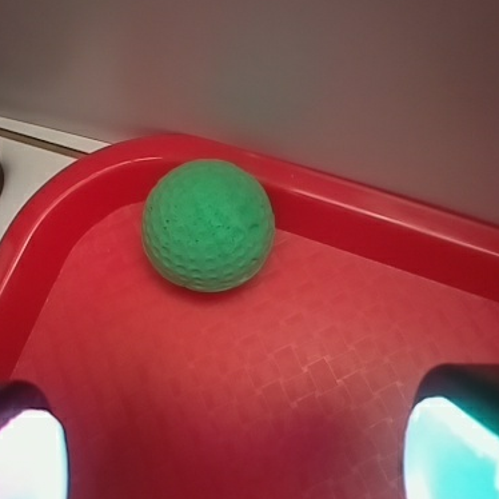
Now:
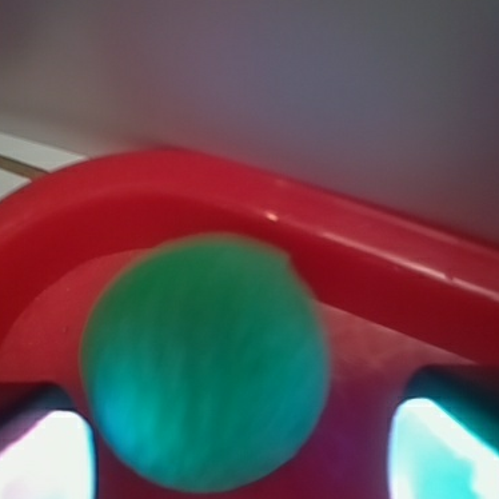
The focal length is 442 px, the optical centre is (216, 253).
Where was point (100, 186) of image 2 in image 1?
[127, 155]
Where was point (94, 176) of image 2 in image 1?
[123, 150]
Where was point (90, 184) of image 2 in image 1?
[121, 155]
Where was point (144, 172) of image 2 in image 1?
[154, 146]
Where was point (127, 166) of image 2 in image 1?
[143, 143]
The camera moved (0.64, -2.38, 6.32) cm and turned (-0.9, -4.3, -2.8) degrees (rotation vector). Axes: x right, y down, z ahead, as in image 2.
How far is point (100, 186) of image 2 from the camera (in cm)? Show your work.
In image 1: (127, 155)
Lens distortion: small
Corrected for the turn = (127, 155) rotated by (0.9, 4.3, 2.8) degrees = (166, 145)
Parallax in x = 166 - 100 = 66 px
Pixels from centre = 166 - 216 = -50 px
Depth = (focal length * move right - pixels from centre * move ahead) / parallax = (442 * 0.64 - (-50) * 6.32) / 66 = (282.88 - (-316)) / 66 = 598.88 / 66 = 9.1 cm
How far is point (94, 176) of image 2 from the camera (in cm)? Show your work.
In image 1: (123, 150)
Lens distortion: small
Corrected for the turn = (123, 150) rotated by (0.9, 4.3, 2.8) degrees = (162, 140)
Parallax in x = 162 - 94 = 68 px
Pixels from centre = 162 - 216 = -54 px
Depth = (focal length * move right - pixels from centre * move ahead) / parallax = (442 * 0.64 - (-54) * 6.32) / 68 = (282.88 - (-341.28)) / 68 = 624.16 / 68 = 9.2 cm
